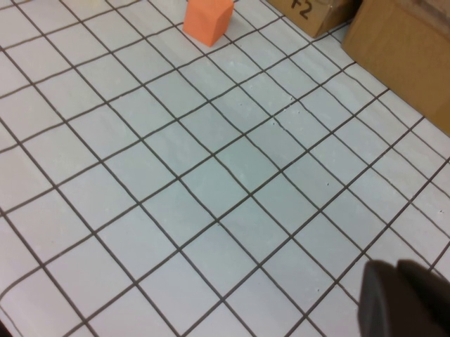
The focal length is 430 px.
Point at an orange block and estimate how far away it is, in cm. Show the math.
Location: (207, 19)
Endpoints: (186, 16), (228, 24)
Span in pixels = sqrt((228 - 186)^2 + (24 - 16)^2) = 43 px
Real span: about 4.3 cm
Depth = focal length * real span / span in pixels = 430 * 4.3 / 43 = 43.0 cm
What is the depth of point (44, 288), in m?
0.279
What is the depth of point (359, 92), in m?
0.451
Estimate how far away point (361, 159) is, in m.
0.402
